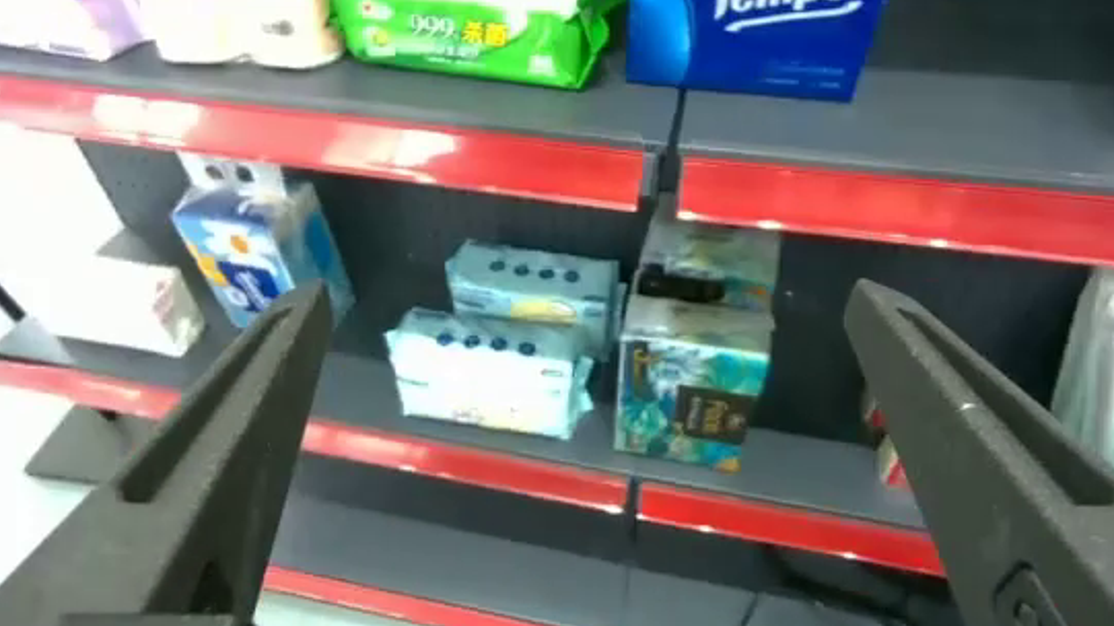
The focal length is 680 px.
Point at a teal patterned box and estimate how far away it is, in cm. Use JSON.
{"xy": [697, 346], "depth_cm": 58.8}
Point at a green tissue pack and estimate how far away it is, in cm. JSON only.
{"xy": [472, 11], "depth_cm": 46.3}
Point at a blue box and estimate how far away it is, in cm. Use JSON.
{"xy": [752, 19], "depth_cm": 43.4}
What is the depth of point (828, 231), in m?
0.42
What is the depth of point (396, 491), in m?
1.10
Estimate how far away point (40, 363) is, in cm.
84.0
